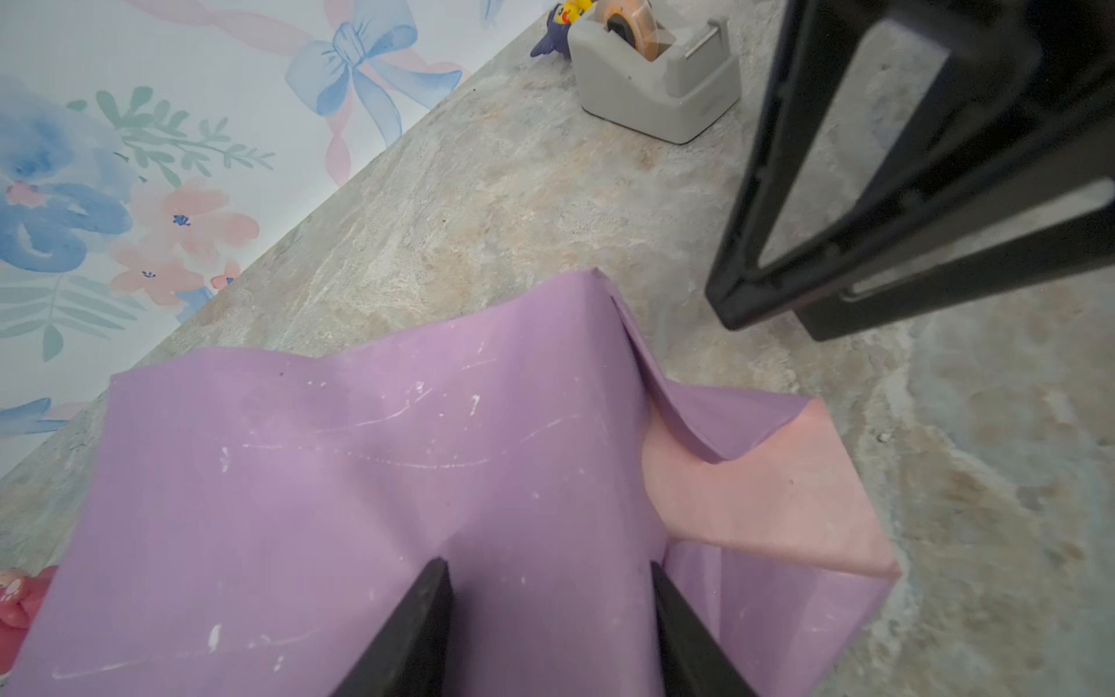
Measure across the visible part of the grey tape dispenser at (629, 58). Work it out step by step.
Physical size ~ 12.5 cm
Opposite edges: (567, 38), (740, 95)
Size in the image = sqrt((740 - 567)**2 + (95 - 38)**2) = 182 px
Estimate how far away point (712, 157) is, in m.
0.234
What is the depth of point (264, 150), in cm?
41.1
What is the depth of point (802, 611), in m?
0.120
